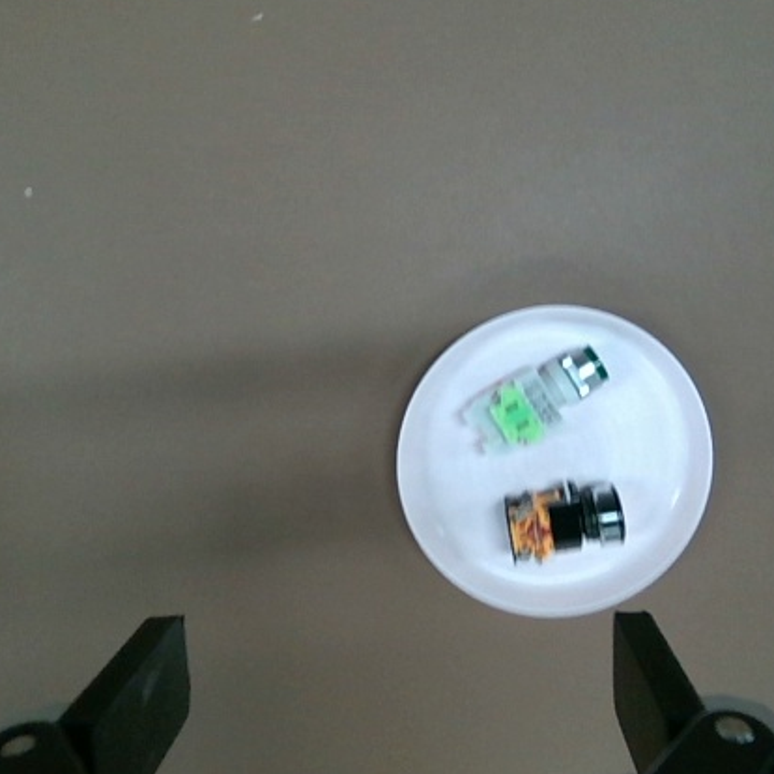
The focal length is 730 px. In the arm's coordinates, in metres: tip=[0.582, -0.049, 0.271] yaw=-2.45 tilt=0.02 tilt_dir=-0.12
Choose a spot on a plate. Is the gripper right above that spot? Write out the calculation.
Plate: pixel (640, 436)
Where the gripper would land: (429, 418)
Gap right in the image ≈ 0.126 m
Gap up in the image ≈ -0.014 m
Image right, in the arm's axes = (cos(yaw), sin(yaw)) = (cos(-2.45), sin(-2.45)) = (-0.770, -0.638)
Image up, in the arm's axes = (-sin(yaw), cos(yaw)) = (0.638, -0.770)
Move = gap right × image right + gap up × image up = 0.126 × (-0.770, -0.638) + (-0.014) × (0.638, -0.770) = (-0.106, -0.070) m
Goal = tip + move = (0.582, -0.049) + (-0.106, -0.070) = (0.476, -0.119) m
Distance to move = √((-0.106)² + (-0.070)²) = 0.127 m
Lined up (within 0.02 m)? 0.127 ≥ 0.02, so no
